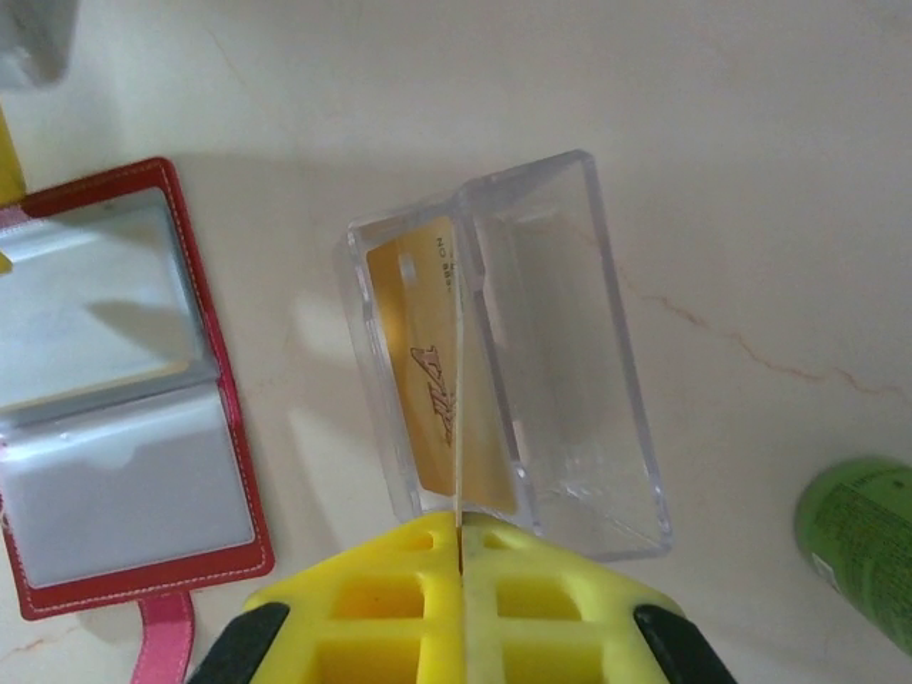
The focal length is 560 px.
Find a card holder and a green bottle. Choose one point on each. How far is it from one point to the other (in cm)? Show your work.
Card holder: pixel (131, 499), depth ≈ 20.7 cm
Green bottle: pixel (852, 516), depth ≈ 17.1 cm
Gap across the image ≈ 24.3 cm
Depth gap = 20.7 - 17.1 = 3.6 cm
Straight-line distance = √(gap across the image² + depth gap²) = √(24.3² + 3.6²) = 24.6 cm
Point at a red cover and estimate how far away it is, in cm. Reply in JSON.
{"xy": [245, 562], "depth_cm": 20.6}
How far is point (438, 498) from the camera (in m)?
0.204
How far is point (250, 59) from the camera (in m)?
0.197
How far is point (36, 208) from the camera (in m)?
0.202
